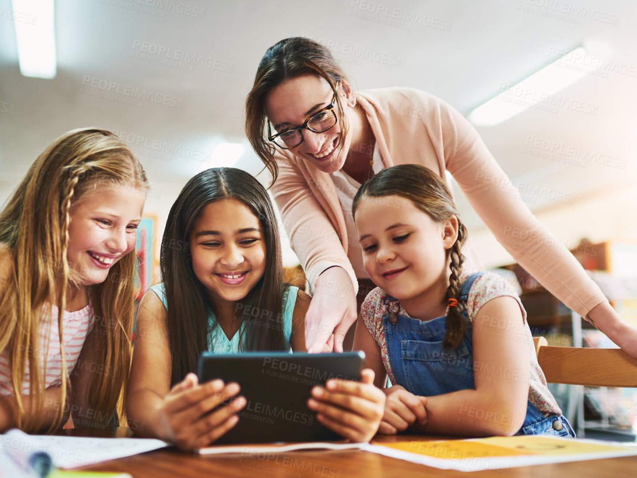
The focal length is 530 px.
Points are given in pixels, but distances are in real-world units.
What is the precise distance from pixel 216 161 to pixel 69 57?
6.82 feet

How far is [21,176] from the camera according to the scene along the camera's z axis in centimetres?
568

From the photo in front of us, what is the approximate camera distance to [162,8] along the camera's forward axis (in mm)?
3090

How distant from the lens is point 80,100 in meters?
4.23

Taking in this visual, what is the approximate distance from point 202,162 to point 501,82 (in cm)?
300

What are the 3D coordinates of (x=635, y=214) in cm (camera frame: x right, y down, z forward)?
(353, -27, 603)

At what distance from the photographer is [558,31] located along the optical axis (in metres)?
3.37

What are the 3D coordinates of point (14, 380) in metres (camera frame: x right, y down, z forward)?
(-0.55, 0.25, 0.95)

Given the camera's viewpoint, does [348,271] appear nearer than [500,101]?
Yes

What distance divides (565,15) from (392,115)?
2.42 metres

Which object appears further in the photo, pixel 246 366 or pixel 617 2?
pixel 617 2

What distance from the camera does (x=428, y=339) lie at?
118cm

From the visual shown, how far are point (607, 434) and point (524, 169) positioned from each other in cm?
273

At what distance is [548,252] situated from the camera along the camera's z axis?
1.27m

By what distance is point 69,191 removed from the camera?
42.5 inches

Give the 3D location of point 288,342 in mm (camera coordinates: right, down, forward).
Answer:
(-75, 260, 1338)

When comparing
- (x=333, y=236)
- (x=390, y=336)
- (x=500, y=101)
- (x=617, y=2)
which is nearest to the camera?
(x=390, y=336)

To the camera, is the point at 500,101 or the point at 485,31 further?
the point at 500,101

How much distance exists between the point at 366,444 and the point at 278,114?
0.85 m

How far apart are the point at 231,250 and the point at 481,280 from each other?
1.86 ft

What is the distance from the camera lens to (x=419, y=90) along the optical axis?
144cm

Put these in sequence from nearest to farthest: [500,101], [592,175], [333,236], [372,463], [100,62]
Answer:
[372,463] < [333,236] < [100,62] < [500,101] < [592,175]

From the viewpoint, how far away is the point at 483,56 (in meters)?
3.68
